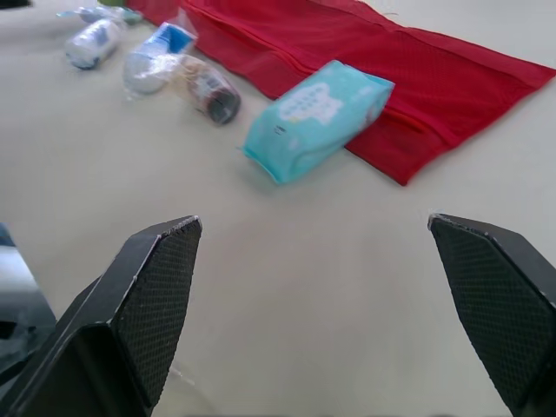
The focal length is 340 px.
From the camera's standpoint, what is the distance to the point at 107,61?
0.352 meters

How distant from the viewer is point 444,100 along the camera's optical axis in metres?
0.222

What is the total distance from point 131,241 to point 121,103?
25.4cm

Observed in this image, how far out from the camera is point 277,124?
0.668 feet

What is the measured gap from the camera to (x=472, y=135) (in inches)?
8.07

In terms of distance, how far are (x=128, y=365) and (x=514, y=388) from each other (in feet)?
0.242

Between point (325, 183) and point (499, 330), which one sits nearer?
point (499, 330)

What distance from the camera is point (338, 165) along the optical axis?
0.664 feet

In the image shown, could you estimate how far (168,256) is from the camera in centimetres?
7.5

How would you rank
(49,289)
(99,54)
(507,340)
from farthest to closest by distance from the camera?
(99,54)
(49,289)
(507,340)

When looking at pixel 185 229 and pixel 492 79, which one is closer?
pixel 185 229

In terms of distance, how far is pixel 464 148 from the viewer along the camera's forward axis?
198 millimetres

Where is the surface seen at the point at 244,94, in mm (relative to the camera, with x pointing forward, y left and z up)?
(272, 28, 92)

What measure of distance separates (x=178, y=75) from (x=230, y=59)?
0.055 metres

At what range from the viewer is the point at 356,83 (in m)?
0.219

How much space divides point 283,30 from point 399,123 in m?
0.174

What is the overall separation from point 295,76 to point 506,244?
0.230 m

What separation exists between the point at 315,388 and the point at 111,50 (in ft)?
1.317

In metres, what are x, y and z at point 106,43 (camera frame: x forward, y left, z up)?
(0.356, 0.185, 0.175)

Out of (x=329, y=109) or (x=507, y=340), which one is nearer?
(x=507, y=340)

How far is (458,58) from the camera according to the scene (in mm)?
260

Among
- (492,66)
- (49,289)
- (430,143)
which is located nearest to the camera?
(49,289)

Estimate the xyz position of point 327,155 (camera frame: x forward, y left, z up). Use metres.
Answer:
(0.204, -0.029, 0.032)
